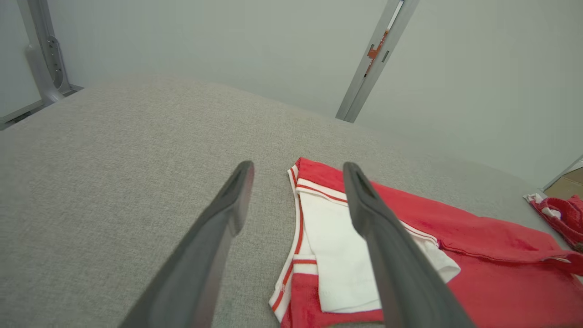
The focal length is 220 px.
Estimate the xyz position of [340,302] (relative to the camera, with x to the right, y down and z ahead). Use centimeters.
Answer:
(3.6, 11.5, 17.1)

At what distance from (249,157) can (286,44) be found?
516 mm

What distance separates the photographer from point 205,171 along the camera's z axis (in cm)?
24.4

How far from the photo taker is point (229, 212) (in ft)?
0.25

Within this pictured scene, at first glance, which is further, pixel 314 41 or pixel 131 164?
pixel 314 41

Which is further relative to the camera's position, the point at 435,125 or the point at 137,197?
the point at 435,125

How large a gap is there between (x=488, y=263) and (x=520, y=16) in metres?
0.76

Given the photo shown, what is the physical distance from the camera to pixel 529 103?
735 mm

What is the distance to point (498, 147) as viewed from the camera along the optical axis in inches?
33.08

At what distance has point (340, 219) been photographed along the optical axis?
0.24 meters

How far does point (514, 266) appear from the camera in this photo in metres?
0.27

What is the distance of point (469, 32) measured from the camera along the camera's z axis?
62.6 centimetres

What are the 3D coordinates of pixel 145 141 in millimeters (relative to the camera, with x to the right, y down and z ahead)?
(-176, -17, 257)

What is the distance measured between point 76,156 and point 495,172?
77.5 cm

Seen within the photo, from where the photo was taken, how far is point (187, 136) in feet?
0.93

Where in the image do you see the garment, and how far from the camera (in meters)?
(478, 273), 0.238 meters

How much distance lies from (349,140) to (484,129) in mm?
726

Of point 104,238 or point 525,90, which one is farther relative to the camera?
point 525,90
